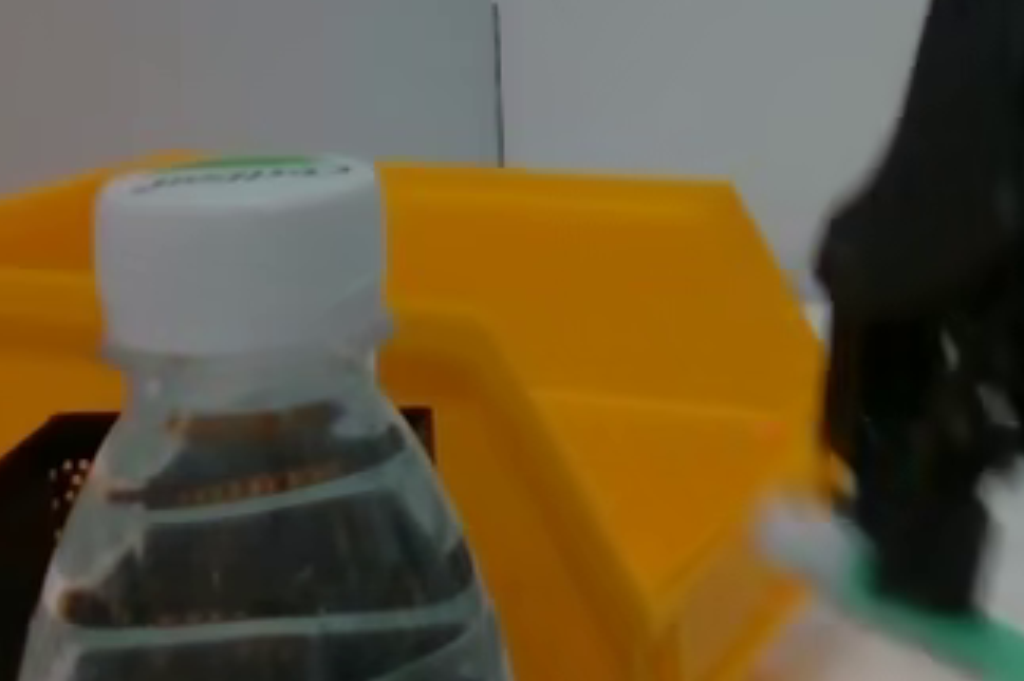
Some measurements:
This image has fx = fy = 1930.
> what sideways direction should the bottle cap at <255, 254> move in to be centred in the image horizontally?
right
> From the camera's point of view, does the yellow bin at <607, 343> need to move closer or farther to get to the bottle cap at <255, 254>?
closer
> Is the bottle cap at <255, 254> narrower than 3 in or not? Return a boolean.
true
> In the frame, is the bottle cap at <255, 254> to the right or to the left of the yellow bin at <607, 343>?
left
